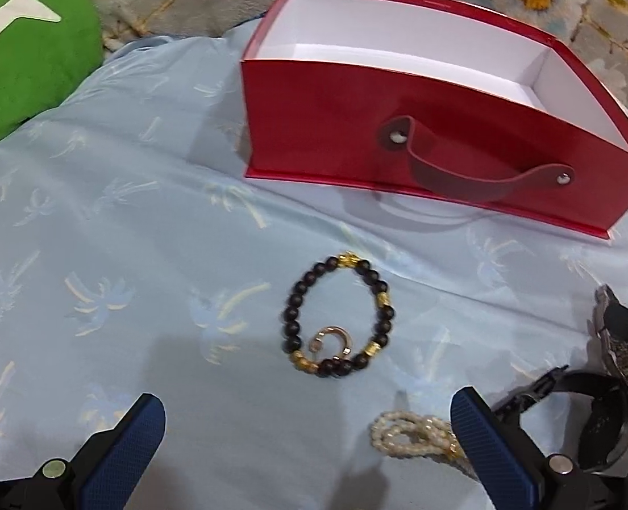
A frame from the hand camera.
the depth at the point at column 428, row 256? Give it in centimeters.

20.4 centimeters.

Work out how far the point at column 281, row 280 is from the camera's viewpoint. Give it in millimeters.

186 millimeters.

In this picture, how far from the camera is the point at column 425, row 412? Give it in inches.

5.7 inches.

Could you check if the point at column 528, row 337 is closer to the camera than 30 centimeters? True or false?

True.

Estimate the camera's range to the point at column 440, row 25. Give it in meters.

0.325 meters.

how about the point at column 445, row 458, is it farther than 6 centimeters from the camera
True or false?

True.

